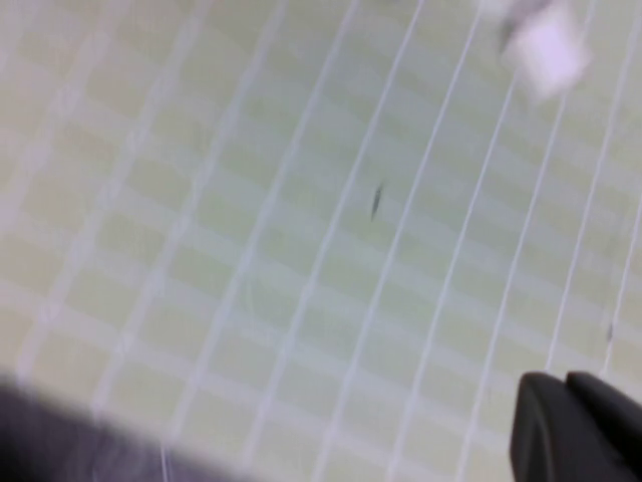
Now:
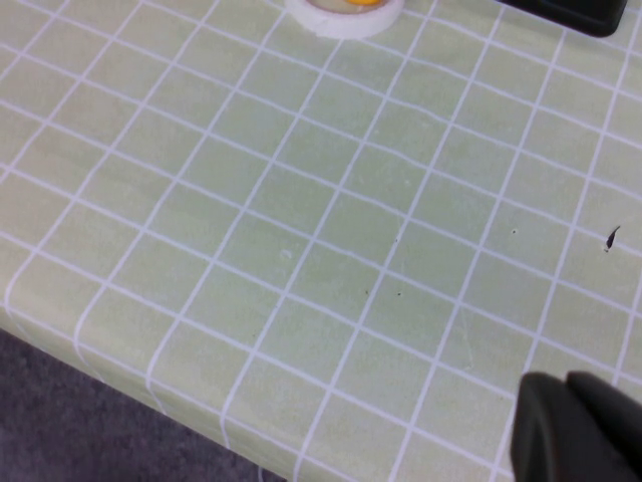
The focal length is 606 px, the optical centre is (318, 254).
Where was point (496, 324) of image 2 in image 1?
[277, 284]
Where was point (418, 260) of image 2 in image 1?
[213, 226]
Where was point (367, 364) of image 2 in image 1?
[161, 322]
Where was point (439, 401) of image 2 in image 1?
[224, 352]
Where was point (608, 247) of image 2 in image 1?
[375, 215]
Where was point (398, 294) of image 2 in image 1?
[193, 258]
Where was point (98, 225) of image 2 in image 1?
out of view
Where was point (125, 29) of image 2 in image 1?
out of view
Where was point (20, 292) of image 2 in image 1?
out of view
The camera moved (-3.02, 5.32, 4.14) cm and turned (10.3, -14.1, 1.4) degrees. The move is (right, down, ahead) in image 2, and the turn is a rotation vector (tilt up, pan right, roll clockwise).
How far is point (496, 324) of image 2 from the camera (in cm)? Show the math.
Same point in image 1: (277, 284)
Lens distortion: small
Without the rotation = (277, 284) rotated by (-10.3, 14.1, -1.4) degrees = (431, 396)
Parallax in y = 396 - 324 = 72 px
Pixels from centre = 396 - 254 = 142 px
Depth = (focal length * move down - pixels from centre * move ahead) / parallax = (606 * 5.32 - 142 * 4.14) / 72 = (3223.92 - 587.88) / 72 = 2636.04 / 72 = 36.6 cm
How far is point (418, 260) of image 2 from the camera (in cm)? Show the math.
Same point in image 1: (213, 226)
Lens distortion: small
Without the rotation = (213, 226) rotated by (-10.3, 14.1, -1.4) degrees = (364, 336)
Parallax in y = 336 - 260 = 76 px
Pixels from centre = 336 - 254 = 82 px
Depth = (focal length * move down - pixels from centre * move ahead) / parallax = (606 * 5.32 - 82 * 4.14) / 76 = (3223.92 - 339.48) / 76 = 2884.44 / 76 = 38.0 cm
